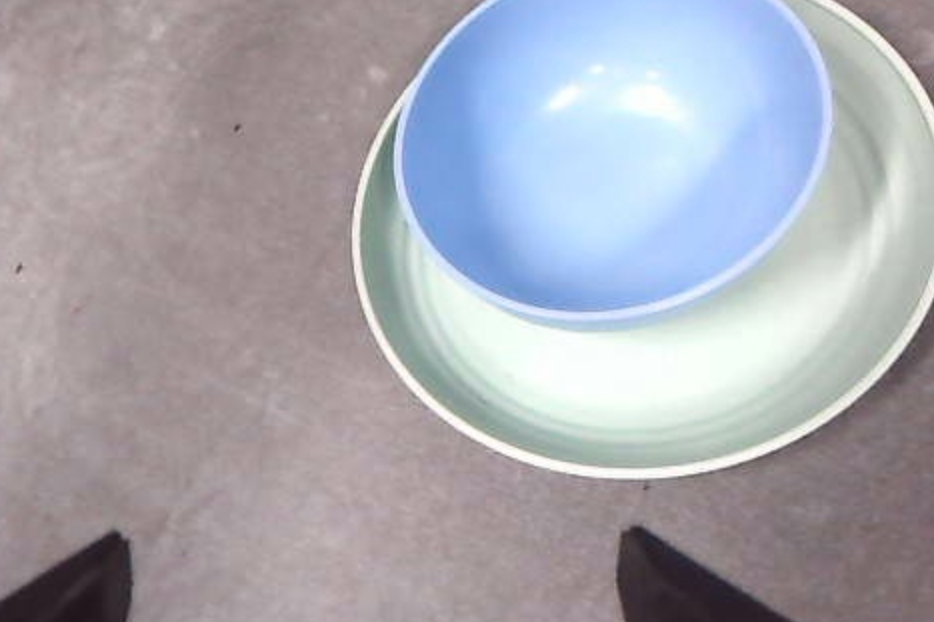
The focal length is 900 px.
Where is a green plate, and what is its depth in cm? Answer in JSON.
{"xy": [707, 387], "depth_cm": 31.1}
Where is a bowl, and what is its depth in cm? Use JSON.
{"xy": [613, 135], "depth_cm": 35.9}
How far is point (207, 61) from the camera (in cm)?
43.3
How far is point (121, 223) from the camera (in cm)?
41.6
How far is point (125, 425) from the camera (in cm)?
37.8
